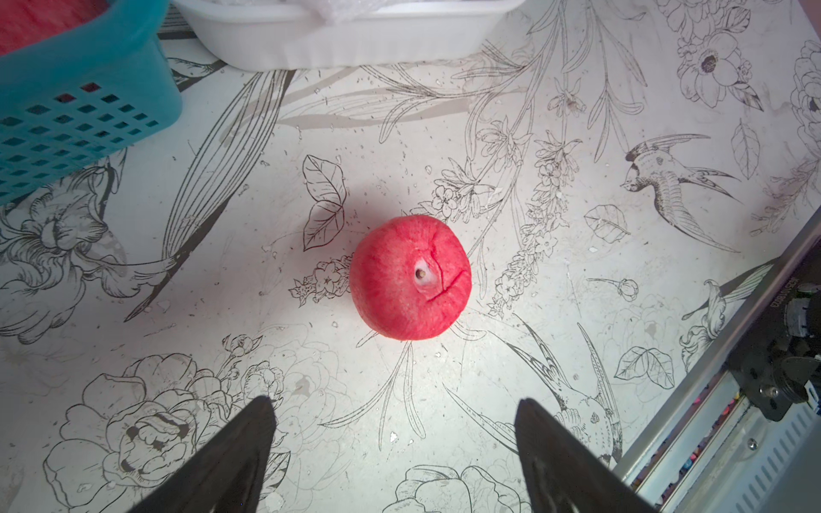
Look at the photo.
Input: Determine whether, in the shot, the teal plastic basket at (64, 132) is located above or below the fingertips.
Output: Above.
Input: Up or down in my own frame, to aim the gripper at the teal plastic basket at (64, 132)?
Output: Up.
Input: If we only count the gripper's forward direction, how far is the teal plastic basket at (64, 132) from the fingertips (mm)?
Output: About 89 millimetres.
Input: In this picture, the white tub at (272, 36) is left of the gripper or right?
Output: Left.
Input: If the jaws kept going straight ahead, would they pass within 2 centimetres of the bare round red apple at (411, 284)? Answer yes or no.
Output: Yes.
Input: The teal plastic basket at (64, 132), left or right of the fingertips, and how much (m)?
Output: Left 0.164 metres.
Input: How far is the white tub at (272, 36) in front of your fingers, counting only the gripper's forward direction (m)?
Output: About 0.139 metres.
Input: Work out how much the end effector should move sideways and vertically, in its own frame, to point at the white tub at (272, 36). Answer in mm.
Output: Left 72 millimetres, up 117 millimetres.
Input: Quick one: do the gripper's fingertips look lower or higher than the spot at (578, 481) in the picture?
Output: Higher.
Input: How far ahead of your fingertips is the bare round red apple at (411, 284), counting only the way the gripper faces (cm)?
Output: About 6.6 centimetres.
